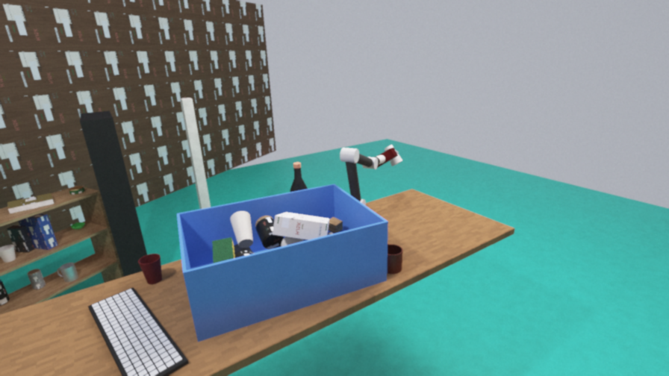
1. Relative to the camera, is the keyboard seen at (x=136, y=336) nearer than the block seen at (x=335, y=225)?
Yes.
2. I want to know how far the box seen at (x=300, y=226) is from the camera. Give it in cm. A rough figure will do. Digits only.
108
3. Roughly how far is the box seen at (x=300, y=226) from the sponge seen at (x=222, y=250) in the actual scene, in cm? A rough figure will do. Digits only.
24
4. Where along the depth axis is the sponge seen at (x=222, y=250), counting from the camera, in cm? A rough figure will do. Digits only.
105
